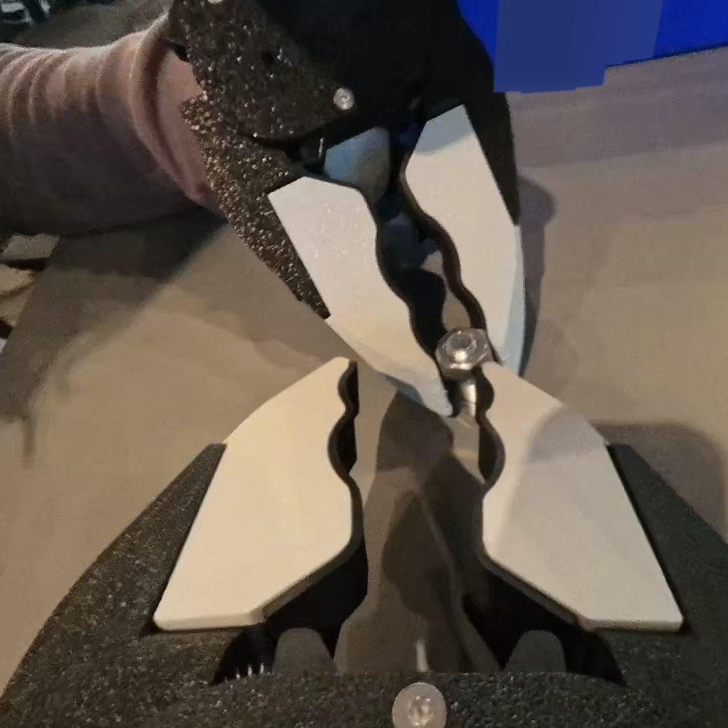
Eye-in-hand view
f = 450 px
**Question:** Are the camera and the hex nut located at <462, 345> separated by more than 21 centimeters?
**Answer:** No

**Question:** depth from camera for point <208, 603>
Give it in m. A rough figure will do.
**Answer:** 0.06 meters

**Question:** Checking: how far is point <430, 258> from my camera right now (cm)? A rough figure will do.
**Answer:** 22 centimeters

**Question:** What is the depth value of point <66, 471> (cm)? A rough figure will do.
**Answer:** 21 centimeters

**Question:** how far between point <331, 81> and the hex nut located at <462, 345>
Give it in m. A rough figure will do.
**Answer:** 0.09 meters

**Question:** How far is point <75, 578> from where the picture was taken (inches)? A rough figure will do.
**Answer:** 7 inches

